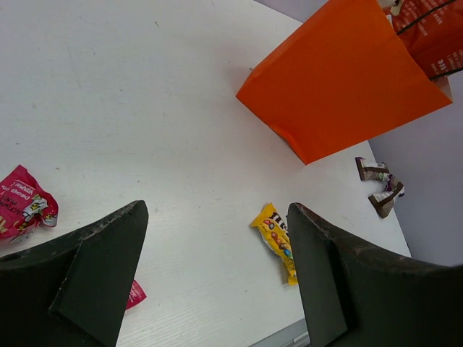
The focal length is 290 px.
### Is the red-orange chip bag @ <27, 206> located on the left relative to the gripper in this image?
yes

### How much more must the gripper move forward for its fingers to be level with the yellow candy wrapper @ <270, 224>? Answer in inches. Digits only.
5.7

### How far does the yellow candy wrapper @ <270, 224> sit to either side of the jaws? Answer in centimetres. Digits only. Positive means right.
7.5

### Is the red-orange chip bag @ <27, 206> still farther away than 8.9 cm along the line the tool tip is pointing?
no

